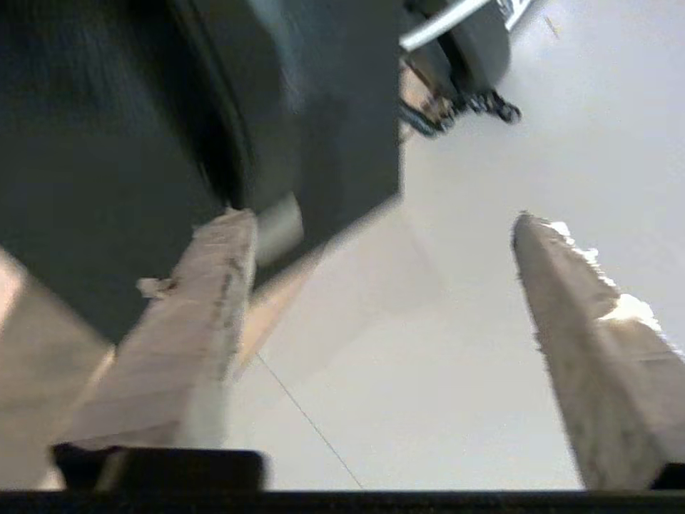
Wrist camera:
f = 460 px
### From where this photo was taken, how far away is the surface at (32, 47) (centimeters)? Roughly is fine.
11cm

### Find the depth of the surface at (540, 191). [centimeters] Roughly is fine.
41cm

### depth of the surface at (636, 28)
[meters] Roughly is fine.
0.38m

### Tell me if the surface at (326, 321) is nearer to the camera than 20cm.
no

